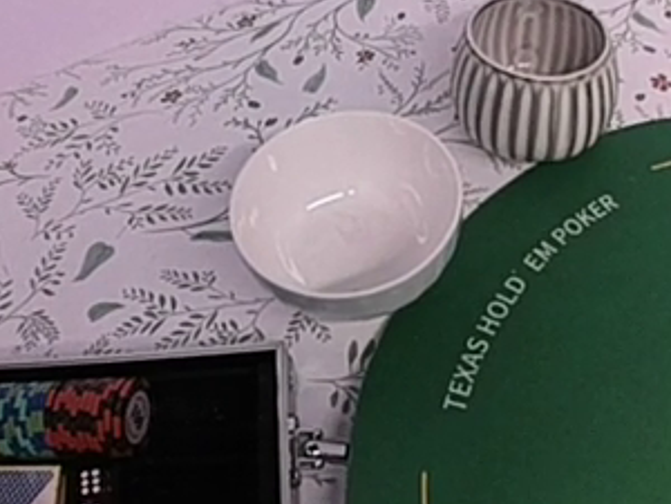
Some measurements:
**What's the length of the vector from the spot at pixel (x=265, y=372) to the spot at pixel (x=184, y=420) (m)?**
Around 0.056 meters.

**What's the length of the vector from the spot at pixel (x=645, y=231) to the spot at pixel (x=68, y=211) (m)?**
Around 0.362 meters.

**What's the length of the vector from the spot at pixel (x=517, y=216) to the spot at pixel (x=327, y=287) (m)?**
Around 0.120 meters.

